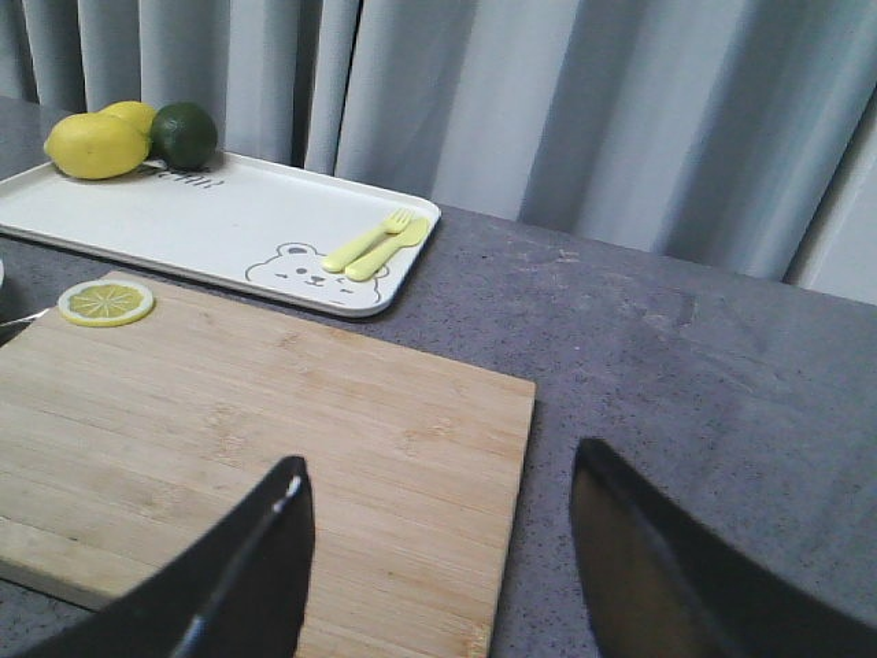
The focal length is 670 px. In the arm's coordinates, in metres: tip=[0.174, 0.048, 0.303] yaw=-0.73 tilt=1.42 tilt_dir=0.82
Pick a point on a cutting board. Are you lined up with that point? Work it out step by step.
Cutting board: at (141, 425)
Where the gripper would land, going straight down: below the image
Error right in the image ≈ -0.146 m
Error up in the image ≈ 0.209 m
Image right, in the arm's axes = (cos(yaw), sin(yaw)) = (cos(-0.73), sin(-0.73)) = (0.745, -0.667)
Image up, in the arm's axes = (-sin(yaw), cos(yaw)) = (0.667, 0.745)
Move = error right * image right + error up * image up = -0.146 * (0.745, -0.667) + 0.209 * (0.667, 0.745) = (0.031, 0.253) m
Target = tip + move = (0.174, 0.048) + (0.031, 0.253) = (0.205, 0.301) m
Length of the move = sqrt(0.031^2 + 0.253^2) = 0.255 m
Lined up (within 0.02 m)? 0.255 >= 0.02, so no
